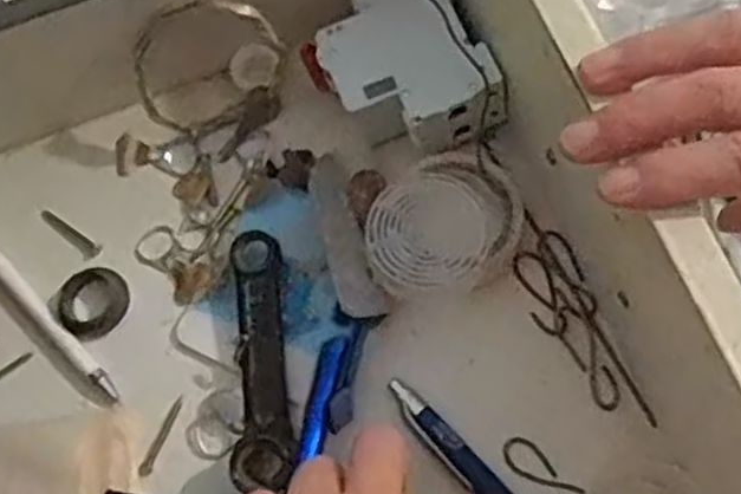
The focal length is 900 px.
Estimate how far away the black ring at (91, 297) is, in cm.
39.1
